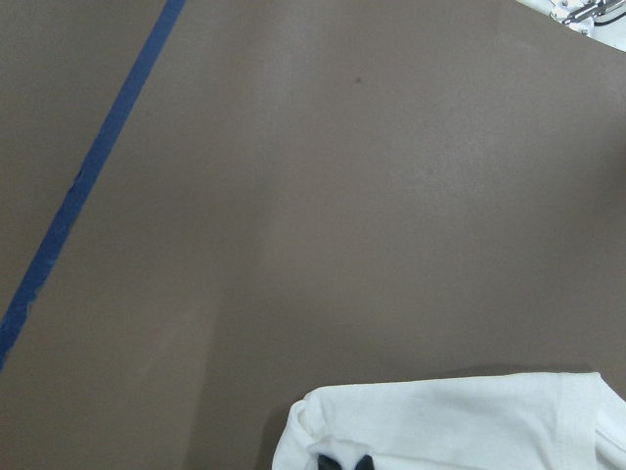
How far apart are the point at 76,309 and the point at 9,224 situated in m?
0.055

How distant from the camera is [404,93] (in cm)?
29.3

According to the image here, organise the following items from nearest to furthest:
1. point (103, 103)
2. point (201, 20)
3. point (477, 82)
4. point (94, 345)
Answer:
point (94, 345)
point (103, 103)
point (201, 20)
point (477, 82)

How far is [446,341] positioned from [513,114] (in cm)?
16.2

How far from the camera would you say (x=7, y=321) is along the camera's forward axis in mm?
217

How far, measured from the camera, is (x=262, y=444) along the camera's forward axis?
0.230 metres

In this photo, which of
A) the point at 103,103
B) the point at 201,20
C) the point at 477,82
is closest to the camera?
the point at 103,103

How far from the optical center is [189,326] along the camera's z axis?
234 mm

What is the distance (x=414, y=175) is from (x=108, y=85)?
0.185 meters

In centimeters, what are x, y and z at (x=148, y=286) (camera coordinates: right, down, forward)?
(-8.5, 2.5, 23.4)

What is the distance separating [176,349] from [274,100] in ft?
0.498

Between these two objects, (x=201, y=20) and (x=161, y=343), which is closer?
(x=161, y=343)

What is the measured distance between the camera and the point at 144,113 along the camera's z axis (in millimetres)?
253

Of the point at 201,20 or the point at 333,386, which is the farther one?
the point at 201,20

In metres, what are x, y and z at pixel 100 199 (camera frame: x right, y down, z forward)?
(-0.112, -0.020, 0.238)

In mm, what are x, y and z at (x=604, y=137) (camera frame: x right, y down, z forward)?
(208, -71, 323)

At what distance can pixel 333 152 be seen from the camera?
0.274 meters

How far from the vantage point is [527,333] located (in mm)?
277

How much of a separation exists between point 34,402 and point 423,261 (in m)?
0.214

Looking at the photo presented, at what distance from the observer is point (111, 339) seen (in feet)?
0.738

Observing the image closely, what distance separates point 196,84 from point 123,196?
3.04 inches

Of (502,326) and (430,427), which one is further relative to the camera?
(502,326)

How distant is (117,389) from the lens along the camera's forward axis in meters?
0.221
